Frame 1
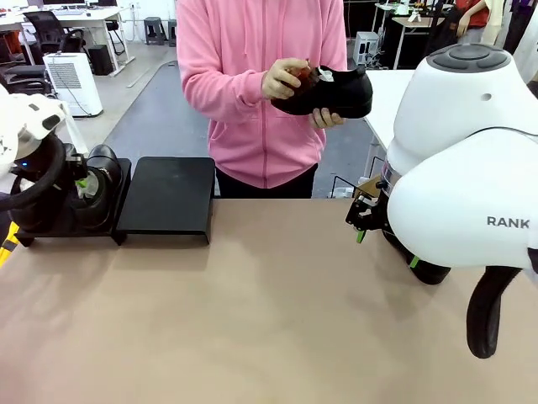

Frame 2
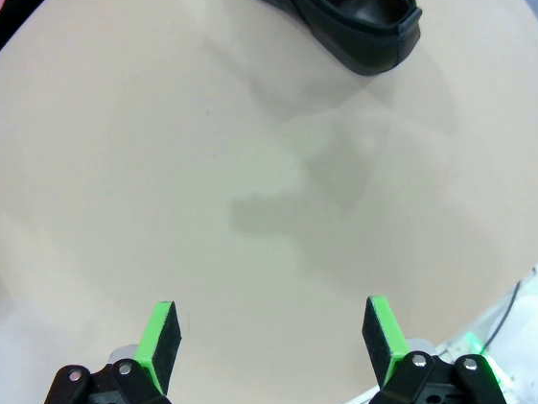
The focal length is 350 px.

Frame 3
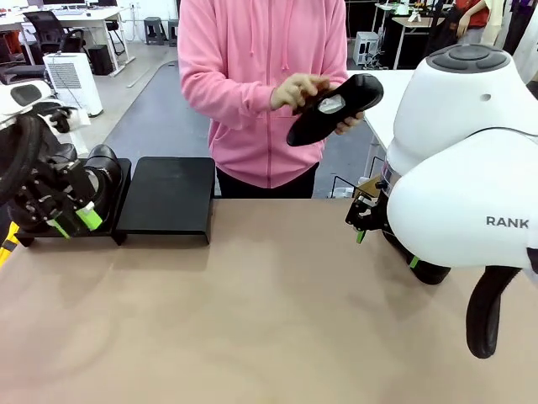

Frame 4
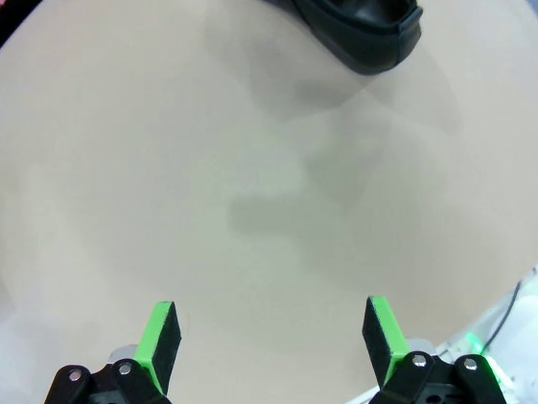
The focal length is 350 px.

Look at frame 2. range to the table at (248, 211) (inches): 12.7
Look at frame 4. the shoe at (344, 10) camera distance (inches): 9.3
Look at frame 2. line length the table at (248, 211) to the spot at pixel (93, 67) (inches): 8.8
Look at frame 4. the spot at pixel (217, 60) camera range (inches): 12.1
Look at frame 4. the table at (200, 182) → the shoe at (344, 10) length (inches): 7.8
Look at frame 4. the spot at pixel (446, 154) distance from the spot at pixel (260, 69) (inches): 7.6
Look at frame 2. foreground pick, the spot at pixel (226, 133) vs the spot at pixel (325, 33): spot at pixel (325, 33)
